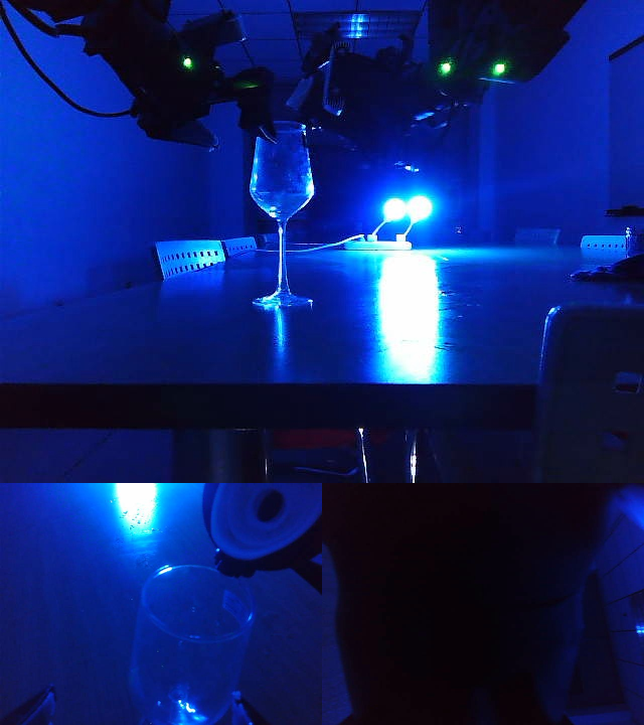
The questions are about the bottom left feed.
1. Please state the horizontal and vertical adjustment that aligns the gripper's axis with the black thermos cup near (261, 523).
46 mm right and 64 mm up.
2. If the gripper moves 10 mm in the direction it points, is it still short of the black thermos cup near (261, 523), or not?
Yes.
